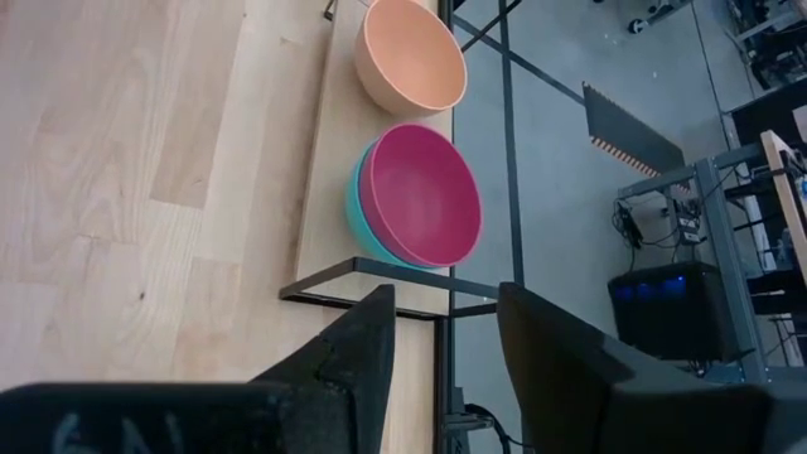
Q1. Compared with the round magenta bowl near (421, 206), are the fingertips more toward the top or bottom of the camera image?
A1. bottom

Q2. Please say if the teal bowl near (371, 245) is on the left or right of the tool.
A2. left

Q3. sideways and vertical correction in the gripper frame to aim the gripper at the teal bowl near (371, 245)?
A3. left: 44mm / down: 98mm

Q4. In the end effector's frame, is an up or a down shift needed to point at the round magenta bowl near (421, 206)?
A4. down

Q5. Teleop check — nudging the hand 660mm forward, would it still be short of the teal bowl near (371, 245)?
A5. no

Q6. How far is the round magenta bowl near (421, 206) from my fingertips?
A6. about 352mm

